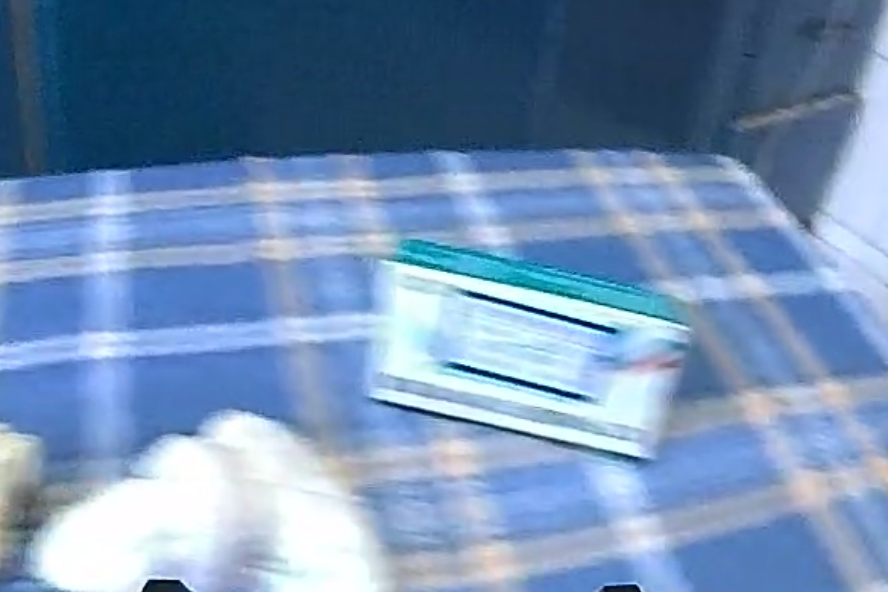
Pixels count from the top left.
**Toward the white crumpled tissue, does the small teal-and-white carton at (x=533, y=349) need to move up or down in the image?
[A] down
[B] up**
[A]

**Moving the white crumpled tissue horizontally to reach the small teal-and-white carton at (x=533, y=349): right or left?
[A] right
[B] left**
[A]

